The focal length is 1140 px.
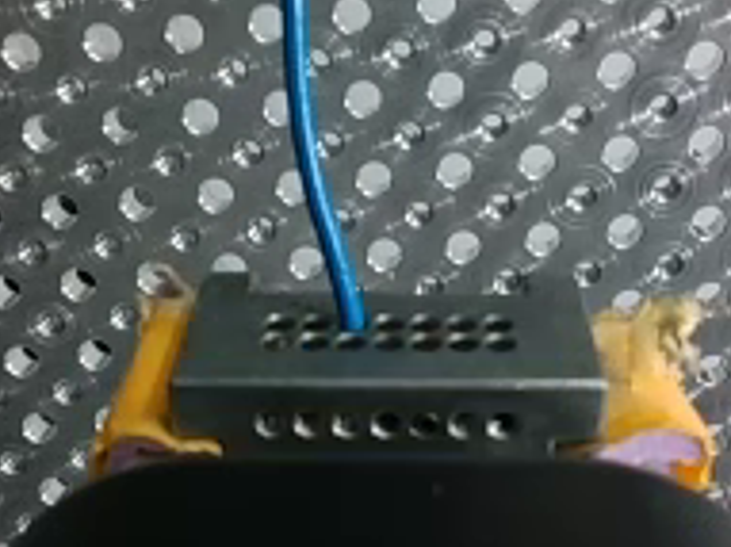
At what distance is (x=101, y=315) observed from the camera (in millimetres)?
302

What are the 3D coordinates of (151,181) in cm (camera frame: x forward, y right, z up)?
(28.7, -5.4, 2.3)

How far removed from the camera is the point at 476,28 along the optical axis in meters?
0.267

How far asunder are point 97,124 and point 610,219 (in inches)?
5.05

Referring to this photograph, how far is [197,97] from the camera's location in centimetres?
27.8

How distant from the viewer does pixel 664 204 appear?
0.278 metres

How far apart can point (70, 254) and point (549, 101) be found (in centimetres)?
12.7

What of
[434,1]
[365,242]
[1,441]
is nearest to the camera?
[434,1]

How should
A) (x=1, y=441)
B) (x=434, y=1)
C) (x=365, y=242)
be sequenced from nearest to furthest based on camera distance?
(x=434, y=1) → (x=365, y=242) → (x=1, y=441)

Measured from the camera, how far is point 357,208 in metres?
0.285

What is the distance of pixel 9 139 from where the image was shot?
28.6cm

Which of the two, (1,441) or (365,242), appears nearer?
(365,242)

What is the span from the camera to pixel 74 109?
0.925ft

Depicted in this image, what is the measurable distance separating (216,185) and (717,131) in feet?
0.401

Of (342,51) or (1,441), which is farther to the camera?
(1,441)

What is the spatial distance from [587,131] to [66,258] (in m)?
0.135

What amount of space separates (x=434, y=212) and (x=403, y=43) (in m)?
0.042

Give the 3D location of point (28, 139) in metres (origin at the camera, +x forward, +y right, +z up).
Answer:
(0.286, -0.083, 0.033)

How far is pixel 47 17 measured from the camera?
0.274 meters

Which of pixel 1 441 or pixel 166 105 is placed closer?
pixel 166 105

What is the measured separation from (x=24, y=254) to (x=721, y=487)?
0.193 metres

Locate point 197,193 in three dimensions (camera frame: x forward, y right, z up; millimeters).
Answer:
(287, -42, 20)

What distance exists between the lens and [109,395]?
310mm
